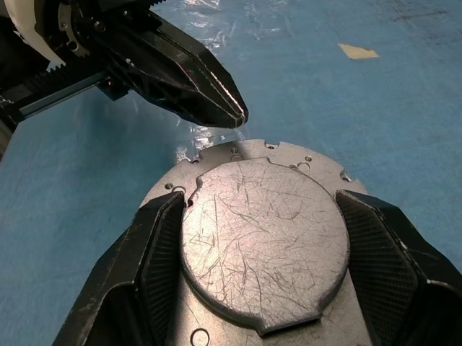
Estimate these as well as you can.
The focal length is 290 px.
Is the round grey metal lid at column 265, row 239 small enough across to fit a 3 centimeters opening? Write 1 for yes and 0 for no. 0
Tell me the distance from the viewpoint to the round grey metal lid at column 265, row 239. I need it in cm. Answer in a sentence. I'd estimate 8.5 centimeters.
